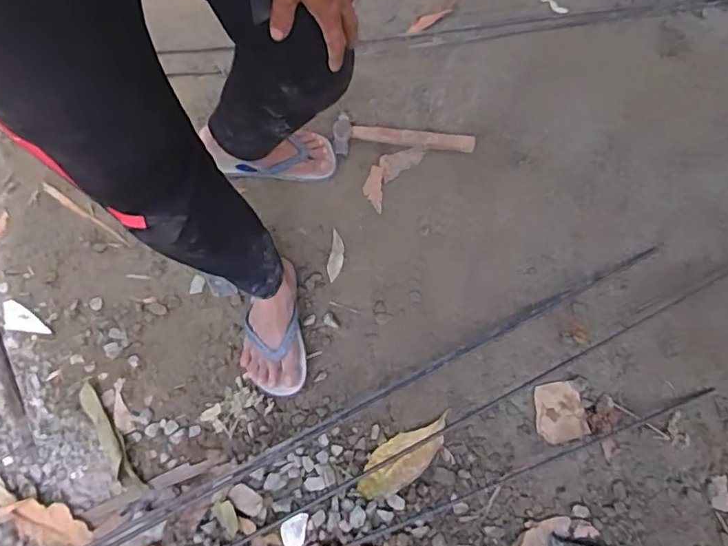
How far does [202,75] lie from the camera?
1213 millimetres

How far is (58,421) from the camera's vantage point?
94.4 centimetres

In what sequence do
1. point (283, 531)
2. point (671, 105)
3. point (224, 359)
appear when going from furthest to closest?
1. point (671, 105)
2. point (224, 359)
3. point (283, 531)

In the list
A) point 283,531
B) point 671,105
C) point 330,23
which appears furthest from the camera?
point 671,105

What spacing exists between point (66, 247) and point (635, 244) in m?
1.15

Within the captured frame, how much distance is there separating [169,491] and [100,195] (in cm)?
56.1

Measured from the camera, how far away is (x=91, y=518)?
2.910ft

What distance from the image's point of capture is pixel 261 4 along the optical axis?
541 mm

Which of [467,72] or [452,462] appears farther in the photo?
[467,72]

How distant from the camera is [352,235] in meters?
1.09

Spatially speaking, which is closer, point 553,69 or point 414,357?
point 414,357

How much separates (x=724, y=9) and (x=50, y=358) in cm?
166.0

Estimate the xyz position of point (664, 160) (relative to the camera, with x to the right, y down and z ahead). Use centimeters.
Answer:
(65.0, -24.2, 110.6)

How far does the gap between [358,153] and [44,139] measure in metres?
0.71

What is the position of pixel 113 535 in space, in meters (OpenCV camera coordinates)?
(-0.397, 0.419, 0.857)

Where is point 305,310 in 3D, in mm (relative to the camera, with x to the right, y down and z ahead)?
(-113, 73, 1033)

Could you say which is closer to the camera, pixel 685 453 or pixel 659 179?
pixel 685 453

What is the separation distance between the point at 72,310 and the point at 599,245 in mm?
1041

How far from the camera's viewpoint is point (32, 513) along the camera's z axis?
871 millimetres

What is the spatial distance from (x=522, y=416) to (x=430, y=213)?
1.429 ft

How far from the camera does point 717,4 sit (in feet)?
4.07

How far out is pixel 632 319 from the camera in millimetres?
1005

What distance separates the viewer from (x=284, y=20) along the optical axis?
546 millimetres
